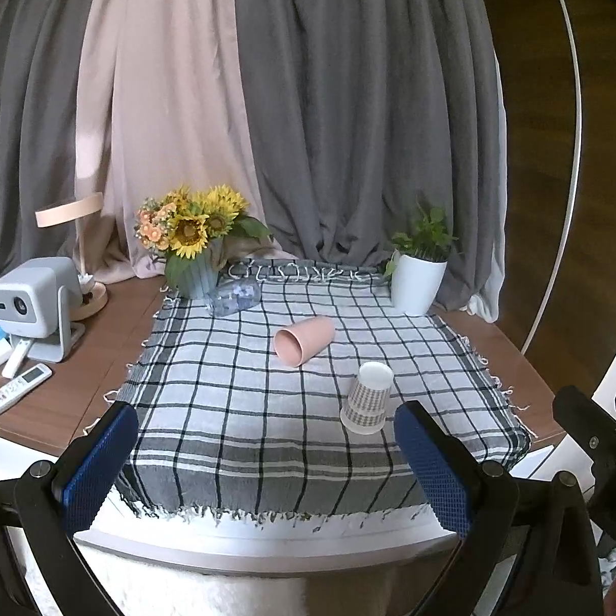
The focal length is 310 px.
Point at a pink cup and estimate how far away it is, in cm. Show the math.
Position in the image: (296, 342)
Edge pixels: (276, 353), (334, 328)
Size in pixels = √((334 − 276)² + (353 − 328)²) = 63 px
Real size ≈ 12.1 cm
Distance = focal length × real size / size in pixels = 310 × 12.1 / 63 = 59.5 cm
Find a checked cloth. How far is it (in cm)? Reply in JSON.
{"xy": [242, 431], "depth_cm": 43.3}
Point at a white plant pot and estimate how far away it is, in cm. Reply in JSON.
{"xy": [417, 278], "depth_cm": 68.7}
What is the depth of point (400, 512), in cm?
45.6
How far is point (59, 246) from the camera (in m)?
0.863
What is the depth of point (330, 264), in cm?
88.7
